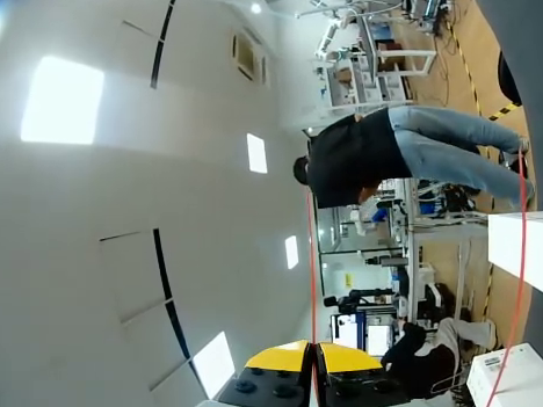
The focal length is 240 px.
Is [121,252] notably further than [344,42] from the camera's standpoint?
No

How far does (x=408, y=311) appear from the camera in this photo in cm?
151.5

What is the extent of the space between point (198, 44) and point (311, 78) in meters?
2.656

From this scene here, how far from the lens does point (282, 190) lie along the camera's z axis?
183.18 inches

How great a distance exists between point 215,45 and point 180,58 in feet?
2.782

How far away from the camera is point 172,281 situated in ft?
6.347

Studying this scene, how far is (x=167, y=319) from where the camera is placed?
1.769 metres

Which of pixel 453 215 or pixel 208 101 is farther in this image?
pixel 208 101

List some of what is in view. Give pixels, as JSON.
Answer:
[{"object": "red strap", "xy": [312, 268]}]

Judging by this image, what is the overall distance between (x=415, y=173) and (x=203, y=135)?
223.2 centimetres

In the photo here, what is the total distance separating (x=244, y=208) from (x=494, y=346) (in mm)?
3212

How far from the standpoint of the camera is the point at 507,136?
0.851 metres

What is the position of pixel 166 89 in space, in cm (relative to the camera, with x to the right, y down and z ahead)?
(-105.0, -111.5, 204.2)

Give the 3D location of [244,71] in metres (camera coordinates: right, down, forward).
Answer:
(-0.512, -2.118, 3.504)

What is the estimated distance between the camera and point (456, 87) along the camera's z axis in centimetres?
163.5

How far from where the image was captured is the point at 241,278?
9.890 feet

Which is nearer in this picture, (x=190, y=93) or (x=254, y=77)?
(x=190, y=93)

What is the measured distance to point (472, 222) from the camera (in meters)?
1.496
